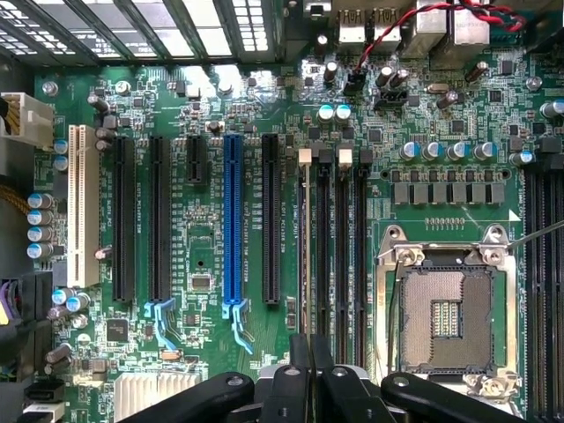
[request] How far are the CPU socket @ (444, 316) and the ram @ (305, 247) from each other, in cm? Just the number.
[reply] 8.5
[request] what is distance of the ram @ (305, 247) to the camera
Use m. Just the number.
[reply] 0.190
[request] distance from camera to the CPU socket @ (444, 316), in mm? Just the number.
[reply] 188
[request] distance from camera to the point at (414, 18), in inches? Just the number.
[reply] 6.5
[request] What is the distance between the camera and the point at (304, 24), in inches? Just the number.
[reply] 7.2
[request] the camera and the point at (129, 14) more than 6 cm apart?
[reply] Yes
